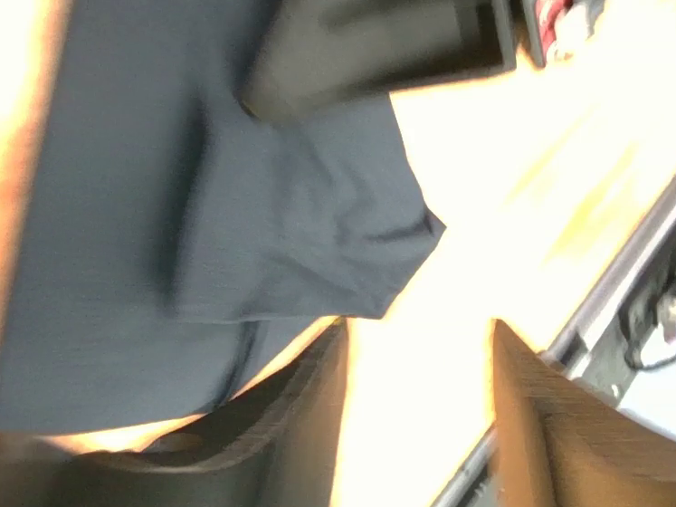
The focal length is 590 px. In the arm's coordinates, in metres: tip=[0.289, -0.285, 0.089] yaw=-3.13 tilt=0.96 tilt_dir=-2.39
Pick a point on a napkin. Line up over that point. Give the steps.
Napkin: pixel (243, 196)
Where the gripper would land: (253, 264)
Offset right in the picture ≈ -0.002 m
Offset up in the picture ≈ 0.024 m
Picture right, in the arm's axes = (cos(yaw), sin(yaw)) = (cos(-3.13), sin(-3.13)) = (-1.000, -0.012)
Picture up, in the arm's axes = (-sin(yaw), cos(yaw)) = (0.012, -1.000)
Move = offset right · picture right + offset up · picture up = -0.002 · (-1.000, -0.012) + 0.024 · (0.012, -1.000) = (0.002, -0.024) m
Goal = tip + move = (0.289, -0.285) + (0.002, -0.024) = (0.291, -0.309) m
Distance to move = √(0.002² + (-0.024)²) = 0.024 m
Lined up before the move (within 0.02 m)? 0.024 ≥ 0.02, so no
